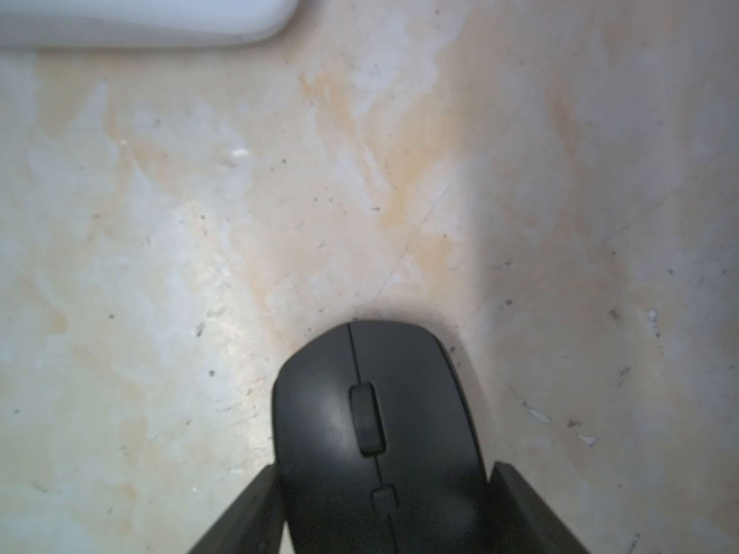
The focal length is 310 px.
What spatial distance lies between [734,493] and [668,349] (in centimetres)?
6.3

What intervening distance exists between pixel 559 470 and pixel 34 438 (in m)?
0.169

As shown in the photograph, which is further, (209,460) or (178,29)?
(209,460)

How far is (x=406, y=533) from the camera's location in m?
0.073

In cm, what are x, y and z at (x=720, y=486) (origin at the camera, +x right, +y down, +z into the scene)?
(13.1, 7.3, 10.3)

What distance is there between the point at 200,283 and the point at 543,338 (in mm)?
108

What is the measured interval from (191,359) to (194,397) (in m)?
0.011

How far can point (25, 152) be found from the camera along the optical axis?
0.301ft

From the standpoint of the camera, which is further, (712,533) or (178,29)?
(712,533)

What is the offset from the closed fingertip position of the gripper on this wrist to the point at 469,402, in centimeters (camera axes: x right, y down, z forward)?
(2.6, -1.5, 0.6)

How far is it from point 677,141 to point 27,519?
0.233 m

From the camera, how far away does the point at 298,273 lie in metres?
0.095

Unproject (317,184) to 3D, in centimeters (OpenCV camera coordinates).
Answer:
(-1.5, -2.5, 9.3)

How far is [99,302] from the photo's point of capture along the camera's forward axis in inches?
3.78

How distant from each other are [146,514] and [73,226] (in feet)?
0.282

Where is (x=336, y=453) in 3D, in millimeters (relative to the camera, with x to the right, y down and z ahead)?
(-8, 42, 78)

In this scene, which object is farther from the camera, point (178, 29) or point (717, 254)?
point (717, 254)

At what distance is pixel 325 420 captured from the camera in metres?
0.080

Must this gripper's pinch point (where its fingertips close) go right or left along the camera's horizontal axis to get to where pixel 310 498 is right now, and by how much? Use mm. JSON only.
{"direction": "left", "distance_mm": 22}

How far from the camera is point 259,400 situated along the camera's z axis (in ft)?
0.324

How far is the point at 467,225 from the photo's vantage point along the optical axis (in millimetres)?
94

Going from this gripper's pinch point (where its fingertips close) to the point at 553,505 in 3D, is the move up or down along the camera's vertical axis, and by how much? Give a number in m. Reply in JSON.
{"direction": "down", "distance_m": 0.022}

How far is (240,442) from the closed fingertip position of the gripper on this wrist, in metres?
0.049

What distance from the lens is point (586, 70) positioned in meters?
0.090

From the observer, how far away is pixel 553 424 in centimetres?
10.0
